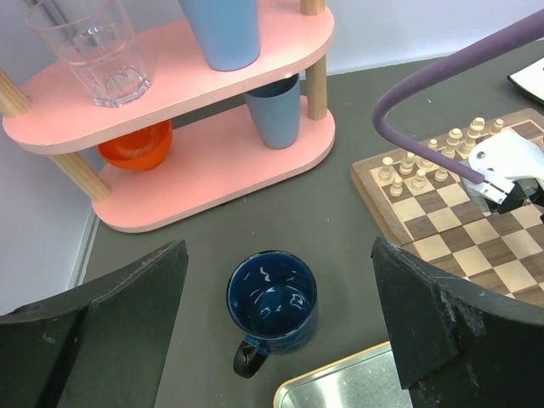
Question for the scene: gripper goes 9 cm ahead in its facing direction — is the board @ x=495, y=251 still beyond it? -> Yes.
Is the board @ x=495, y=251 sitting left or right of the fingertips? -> Right.
